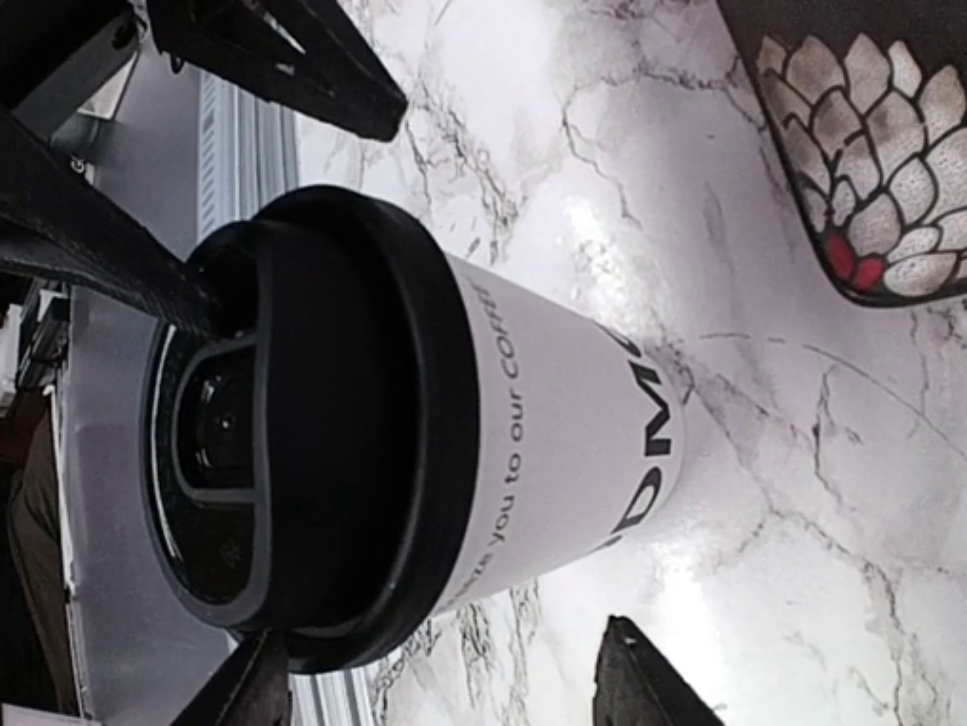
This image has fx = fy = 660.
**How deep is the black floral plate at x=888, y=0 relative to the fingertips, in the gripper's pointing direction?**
9.0 centimetres more.

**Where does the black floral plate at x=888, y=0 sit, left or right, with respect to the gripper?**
Right, judging by the image.

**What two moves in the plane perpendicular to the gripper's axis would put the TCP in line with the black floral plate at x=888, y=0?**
Go 11.8 centimetres right and 10.8 centimetres up.

